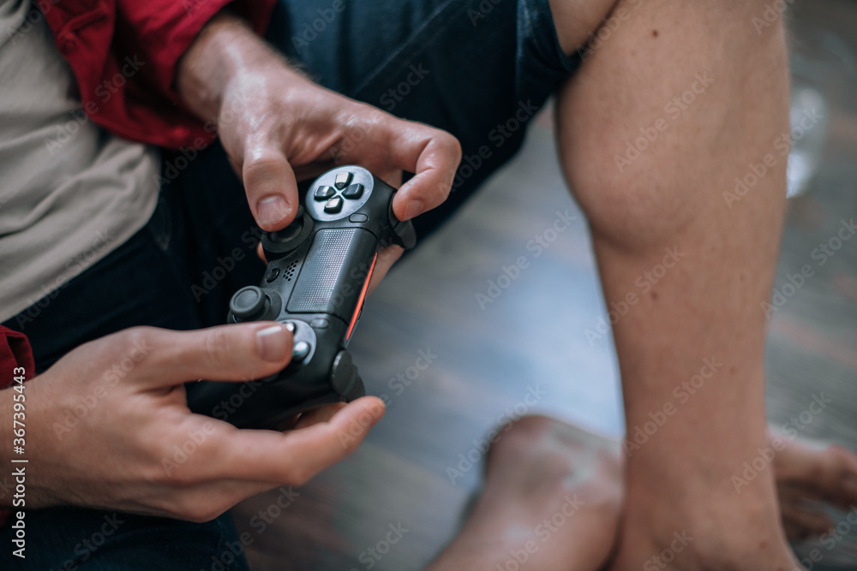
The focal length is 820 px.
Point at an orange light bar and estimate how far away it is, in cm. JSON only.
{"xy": [361, 299], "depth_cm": 42.0}
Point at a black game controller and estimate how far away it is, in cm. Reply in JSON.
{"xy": [313, 300], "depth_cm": 40.7}
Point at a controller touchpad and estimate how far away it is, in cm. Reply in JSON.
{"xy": [332, 273], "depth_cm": 41.6}
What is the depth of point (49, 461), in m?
0.386
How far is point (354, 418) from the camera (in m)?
0.369
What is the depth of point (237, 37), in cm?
48.5
